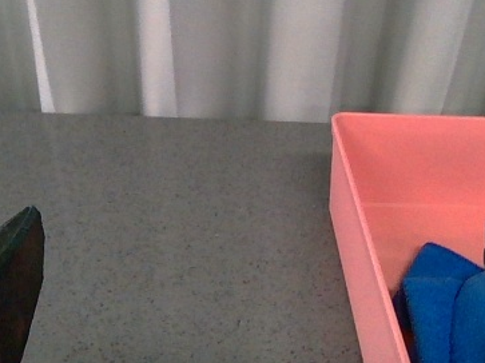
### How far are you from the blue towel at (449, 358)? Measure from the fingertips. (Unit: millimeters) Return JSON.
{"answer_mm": 309}

